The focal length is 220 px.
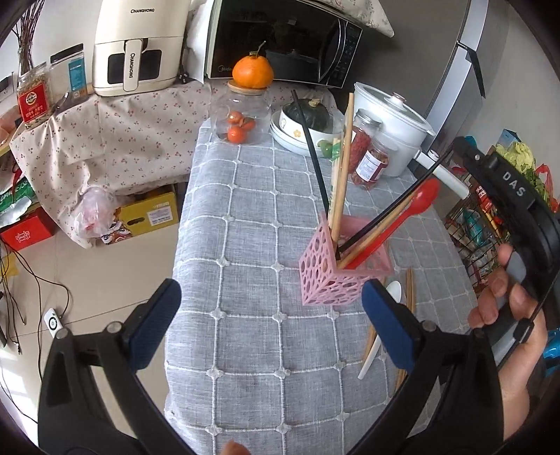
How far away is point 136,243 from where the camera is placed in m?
0.574

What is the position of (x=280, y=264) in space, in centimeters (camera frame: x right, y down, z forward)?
(1.3, 5.9, 28.6)

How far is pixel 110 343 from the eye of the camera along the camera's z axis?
51 millimetres

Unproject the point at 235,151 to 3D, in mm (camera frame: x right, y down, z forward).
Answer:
(-72, -141, 421)

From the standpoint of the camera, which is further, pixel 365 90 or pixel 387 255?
pixel 365 90

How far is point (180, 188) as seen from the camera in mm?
607

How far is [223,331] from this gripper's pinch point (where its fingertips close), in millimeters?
133

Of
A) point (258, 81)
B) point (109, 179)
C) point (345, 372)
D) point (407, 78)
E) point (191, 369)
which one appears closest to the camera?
point (191, 369)

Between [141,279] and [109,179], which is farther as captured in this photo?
[141,279]

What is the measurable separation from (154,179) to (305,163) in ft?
1.248

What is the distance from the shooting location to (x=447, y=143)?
0.674 meters

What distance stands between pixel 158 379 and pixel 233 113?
2.148 ft

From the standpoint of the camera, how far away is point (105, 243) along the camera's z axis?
1.734 ft

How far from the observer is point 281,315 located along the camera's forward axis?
240mm

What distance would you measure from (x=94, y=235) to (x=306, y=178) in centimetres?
51.5

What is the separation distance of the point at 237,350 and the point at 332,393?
12.4 cm

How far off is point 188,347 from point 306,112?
0.460 meters

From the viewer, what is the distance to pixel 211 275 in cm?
25.3

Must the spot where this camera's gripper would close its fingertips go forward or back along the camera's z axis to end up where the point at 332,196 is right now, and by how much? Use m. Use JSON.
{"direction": "forward", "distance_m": 0.065}

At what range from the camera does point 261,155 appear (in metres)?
0.433

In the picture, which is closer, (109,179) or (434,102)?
(109,179)

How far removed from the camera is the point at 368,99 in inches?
15.28

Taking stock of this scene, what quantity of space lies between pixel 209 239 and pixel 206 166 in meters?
0.163

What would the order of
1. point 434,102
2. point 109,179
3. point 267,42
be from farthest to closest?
point 434,102 → point 109,179 → point 267,42

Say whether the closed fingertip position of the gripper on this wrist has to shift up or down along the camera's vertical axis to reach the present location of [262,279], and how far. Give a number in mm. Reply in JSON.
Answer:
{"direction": "down", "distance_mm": 40}

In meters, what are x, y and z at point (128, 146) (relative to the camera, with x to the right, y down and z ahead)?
(-0.354, -0.183, 0.429)

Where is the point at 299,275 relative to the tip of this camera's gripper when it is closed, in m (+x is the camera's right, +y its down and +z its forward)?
(0.040, 0.040, 0.151)
